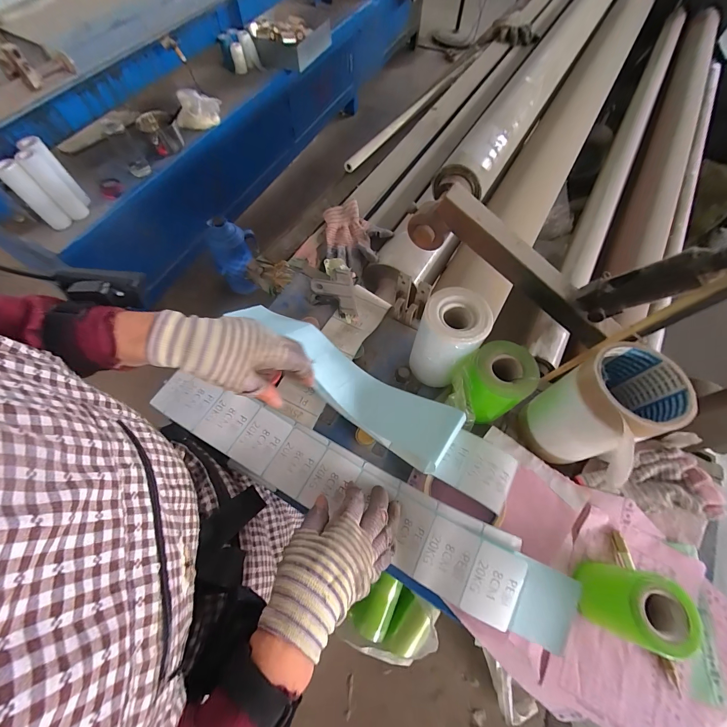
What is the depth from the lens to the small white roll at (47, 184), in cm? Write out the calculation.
Edge pixels: (21, 150), (84, 218)
Physical size across the view ≈ 30.7 cm
Size in pixels = sqrt((84 - 21)^2 + (218 - 150)^2) = 93 px
Focal length ≈ 320 px
Distance = focal length * physical size / size in pixels = 320 * 30.7 / 93 = 105.6 cm
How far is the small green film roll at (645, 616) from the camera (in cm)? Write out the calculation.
Edge pixels: (573, 575), (703, 635)
Physical size across the view ≈ 13.5 cm
Size in pixels = sqrt((703 - 573)^2 + (635 - 575)^2) = 143 px
Distance = focal length * physical size / size in pixels = 320 * 13.5 / 143 = 30.2 cm
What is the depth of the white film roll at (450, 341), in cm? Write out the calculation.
Edge pixels: (475, 292), (417, 379)
Physical size across the view ≈ 13.0 cm
Size in pixels = sqrt((475 - 417)^2 + (379 - 292)^2) = 105 px
Distance = focal length * physical size / size in pixels = 320 * 13.0 / 105 = 39.6 cm
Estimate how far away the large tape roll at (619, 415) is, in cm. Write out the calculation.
Edge pixels: (548, 463), (664, 355)
Physical size across the view ≈ 17.2 cm
Size in pixels = sqrt((664 - 548)^2 + (463 - 355)^2) = 158 px
Distance = focal length * physical size / size in pixels = 320 * 17.2 / 158 = 34.8 cm
